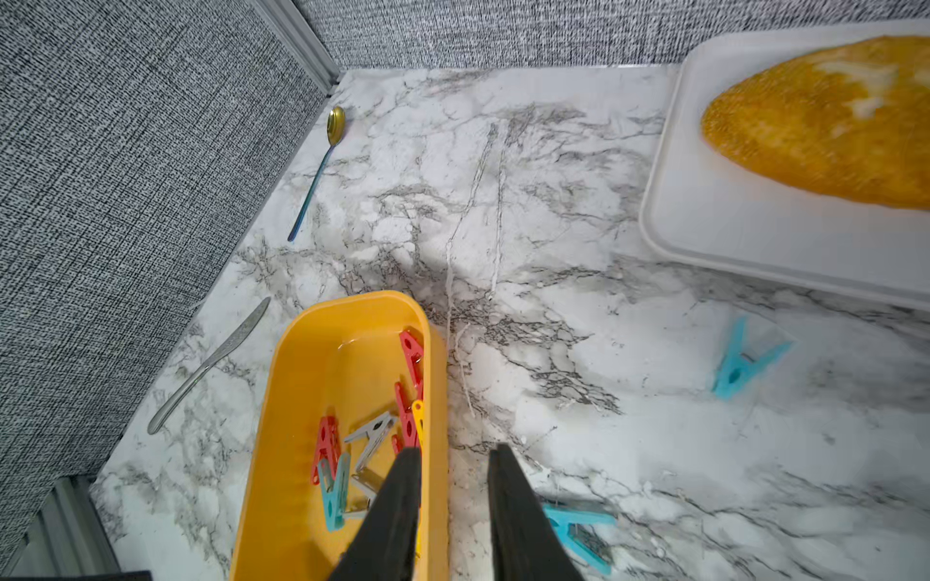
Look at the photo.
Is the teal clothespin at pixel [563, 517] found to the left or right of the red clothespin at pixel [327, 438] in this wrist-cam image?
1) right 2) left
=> 1) right
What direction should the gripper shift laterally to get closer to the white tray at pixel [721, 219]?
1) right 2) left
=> 1) right
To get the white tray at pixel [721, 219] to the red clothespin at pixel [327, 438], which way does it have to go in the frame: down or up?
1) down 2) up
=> 1) down
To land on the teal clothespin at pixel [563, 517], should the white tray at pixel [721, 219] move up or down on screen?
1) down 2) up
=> 1) down
